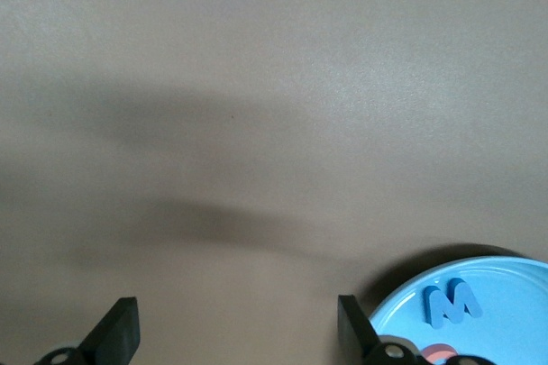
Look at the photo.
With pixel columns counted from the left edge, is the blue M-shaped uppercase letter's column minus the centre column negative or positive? positive
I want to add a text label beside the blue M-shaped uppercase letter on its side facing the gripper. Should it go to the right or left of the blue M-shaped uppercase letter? left
